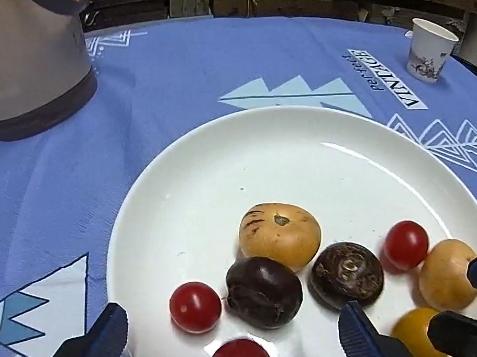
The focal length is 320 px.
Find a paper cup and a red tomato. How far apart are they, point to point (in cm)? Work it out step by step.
Paper cup: pixel (431, 47), depth ≈ 34.1 cm
Red tomato: pixel (193, 304), depth ≈ 15.6 cm
Difference across the image ≈ 41.2 cm
Depth difference = 34.1 − 15.6 = 18.5 cm
Total distance = √(difference across the image² + depth difference²) = √(41.2² + 18.5²) = 45.2 cm
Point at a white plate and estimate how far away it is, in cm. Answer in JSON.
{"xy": [362, 177], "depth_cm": 24.2}
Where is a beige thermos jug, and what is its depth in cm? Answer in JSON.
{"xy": [12, 3], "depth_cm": 19.1}
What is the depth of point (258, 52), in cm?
40.5
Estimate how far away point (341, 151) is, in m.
0.252
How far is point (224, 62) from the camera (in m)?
0.383
